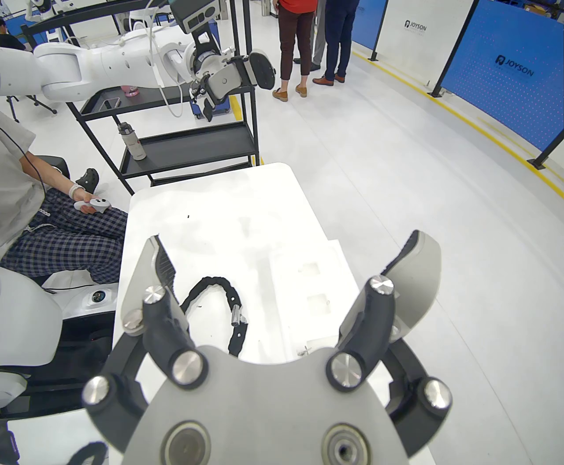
> How far into the scene is the spot at (486, 78), counting from the camera? Answer in centimeters. A rough figure will do. Tell me briefly.
The scene depth at the spot at (486, 78) is 201 centimeters.
> How much distance separates the camera from the spot at (88, 59)? Answer in centimeters. A rough figure will do. Answer in a sentence.
The estimated depth of the spot at (88, 59) from the camera is 41 centimeters.
> Who is nearer to the camera, the spot at (493, 161) or the spot at (60, 267)? Answer in a sentence.
Measured from the camera, the closer of the spot at (493, 161) and the spot at (60, 267) is the spot at (60, 267).
> Is the spot at (464, 40) set back farther from the camera than the spot at (281, 286)?
yes
